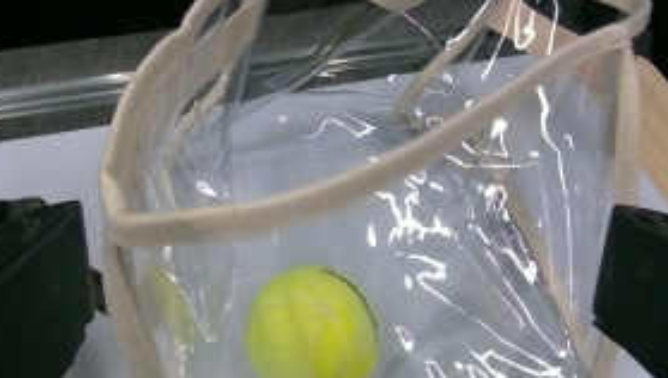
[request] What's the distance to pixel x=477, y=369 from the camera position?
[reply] 31.8 centimetres from the camera.
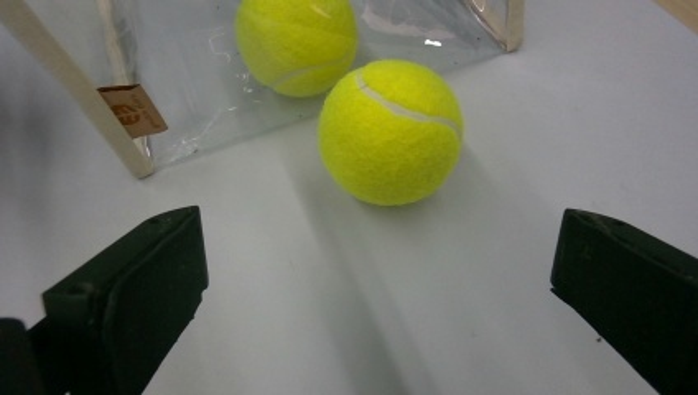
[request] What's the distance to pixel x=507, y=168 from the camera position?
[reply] 19.6 centimetres from the camera.
